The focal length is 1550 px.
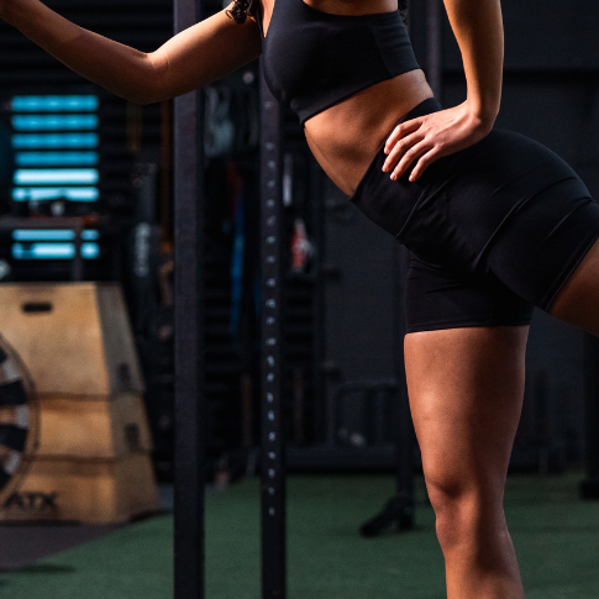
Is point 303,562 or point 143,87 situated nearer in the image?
point 143,87

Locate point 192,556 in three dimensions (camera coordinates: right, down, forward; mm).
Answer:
(-225, 542, 3317)

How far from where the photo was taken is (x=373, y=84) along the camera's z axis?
211 centimetres

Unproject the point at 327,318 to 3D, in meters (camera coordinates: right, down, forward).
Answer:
(0.17, 0.11, 9.15)

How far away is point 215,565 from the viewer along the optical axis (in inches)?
206

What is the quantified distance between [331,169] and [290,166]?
619cm

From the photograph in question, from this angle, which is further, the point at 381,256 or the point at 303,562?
the point at 381,256

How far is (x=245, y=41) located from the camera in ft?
8.03

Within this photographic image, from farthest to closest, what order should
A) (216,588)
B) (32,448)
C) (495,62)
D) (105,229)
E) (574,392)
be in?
(574,392)
(105,229)
(32,448)
(216,588)
(495,62)

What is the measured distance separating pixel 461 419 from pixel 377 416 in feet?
22.2

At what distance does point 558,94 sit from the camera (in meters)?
9.01

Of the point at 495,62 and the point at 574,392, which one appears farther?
the point at 574,392

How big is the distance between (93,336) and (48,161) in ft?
10.2

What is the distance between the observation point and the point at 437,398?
7.19 ft

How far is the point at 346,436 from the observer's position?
892cm

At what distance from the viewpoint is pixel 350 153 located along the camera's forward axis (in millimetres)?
2133

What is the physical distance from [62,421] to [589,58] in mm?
4087

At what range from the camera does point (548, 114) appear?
29.6ft

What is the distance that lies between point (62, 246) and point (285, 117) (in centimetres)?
485

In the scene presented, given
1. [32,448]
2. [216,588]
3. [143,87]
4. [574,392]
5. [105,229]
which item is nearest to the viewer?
[143,87]

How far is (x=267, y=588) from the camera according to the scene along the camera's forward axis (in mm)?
4004

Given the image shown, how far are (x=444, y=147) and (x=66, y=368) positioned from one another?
451 cm

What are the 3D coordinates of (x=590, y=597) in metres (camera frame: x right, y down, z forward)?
(0.83, 0.85, 4.38)
